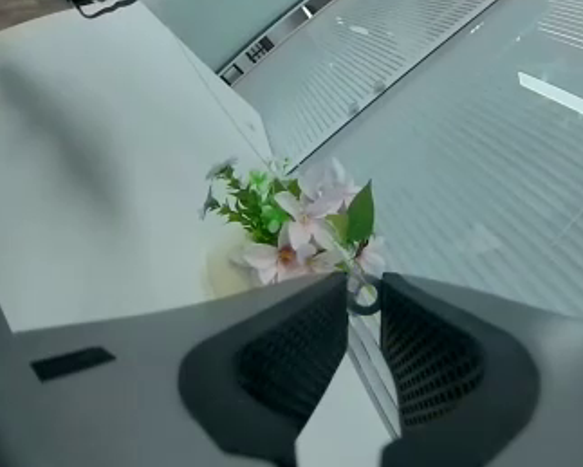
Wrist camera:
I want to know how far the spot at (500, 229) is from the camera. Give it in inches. 13.6 in
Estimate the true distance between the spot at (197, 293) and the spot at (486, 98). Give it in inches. 23.6 in
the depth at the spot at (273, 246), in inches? 10.5 in
